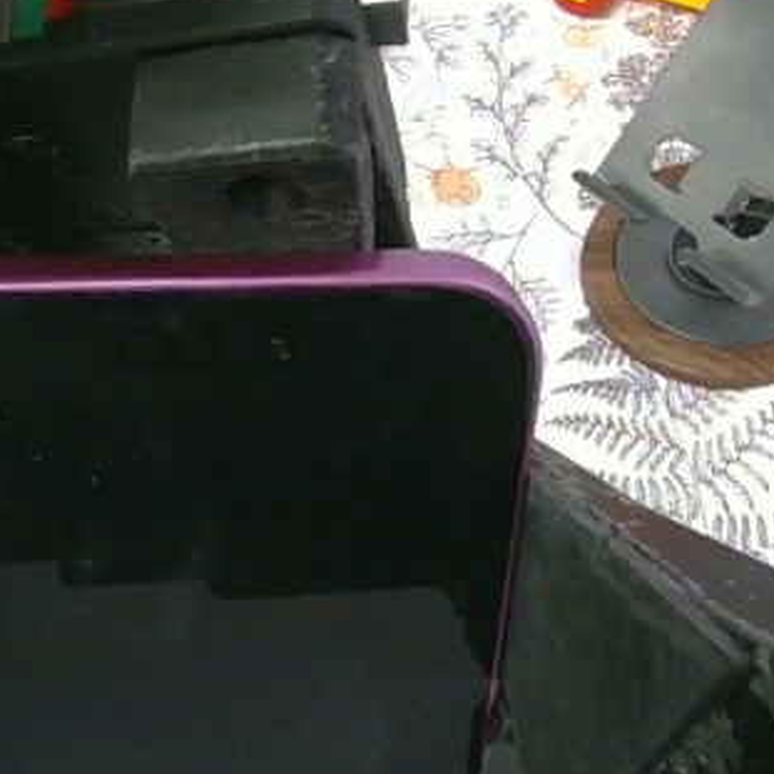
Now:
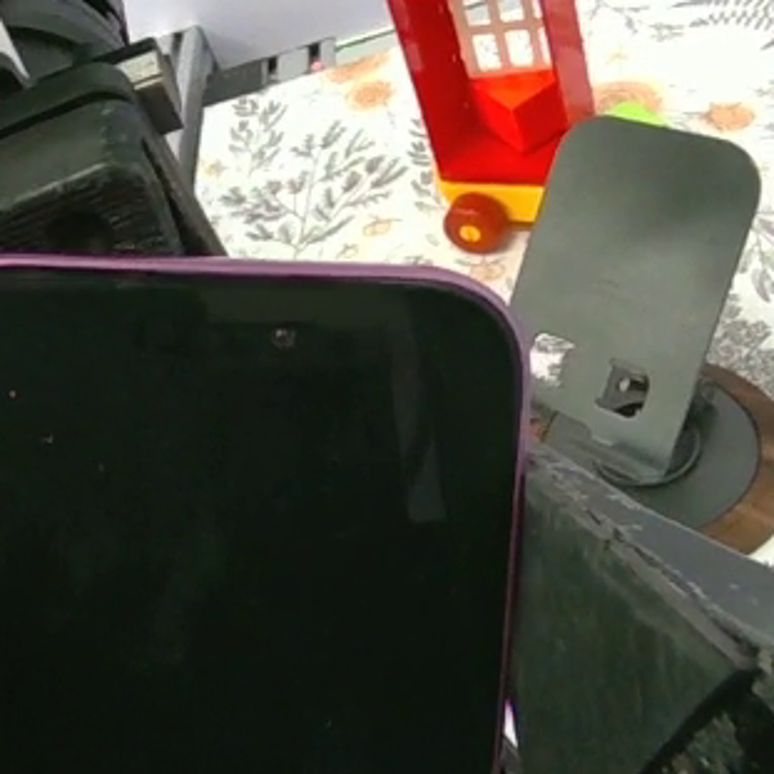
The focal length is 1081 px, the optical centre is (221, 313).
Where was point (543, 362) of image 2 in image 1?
[666, 165]
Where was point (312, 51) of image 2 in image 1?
out of view
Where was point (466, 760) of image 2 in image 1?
moved
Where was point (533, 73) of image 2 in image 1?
out of view
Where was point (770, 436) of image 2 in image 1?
out of view
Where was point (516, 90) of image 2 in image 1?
out of view
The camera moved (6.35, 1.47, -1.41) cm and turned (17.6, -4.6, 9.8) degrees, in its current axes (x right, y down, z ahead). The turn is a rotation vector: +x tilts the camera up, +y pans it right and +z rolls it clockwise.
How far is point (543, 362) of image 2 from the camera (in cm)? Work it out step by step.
Same point in image 1: (666, 165)
Lens distortion: small
With the camera's turn undone = (666, 165) rotated by (-17.6, 4.6, -9.8) degrees = (764, 415)
Shift in x = 764 - 543 = 221 px
Pixels from centre = 764 - 221 = 543 px
Depth = (focal length * move right - pixels from centre * move ahead) / shift = (1081 * 6.35 - 543 * (-1.41)) / 221 = (6864.35 - (-765.63)) / 221 = 7629.98 / 221 = 34.5 cm
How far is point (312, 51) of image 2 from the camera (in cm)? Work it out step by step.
Same point in image 1: out of view, so can't triangulate
Depth by eye ≈ 71.9 cm
